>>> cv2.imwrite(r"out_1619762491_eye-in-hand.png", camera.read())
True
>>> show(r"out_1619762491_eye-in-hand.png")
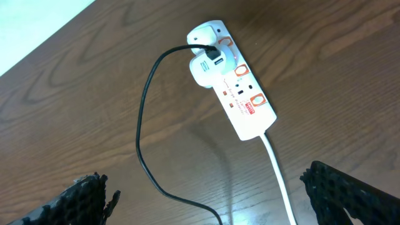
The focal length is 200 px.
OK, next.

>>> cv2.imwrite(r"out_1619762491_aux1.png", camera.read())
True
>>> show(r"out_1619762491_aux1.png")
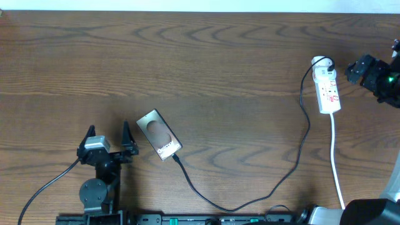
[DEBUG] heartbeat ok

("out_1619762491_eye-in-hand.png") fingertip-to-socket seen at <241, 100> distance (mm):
237
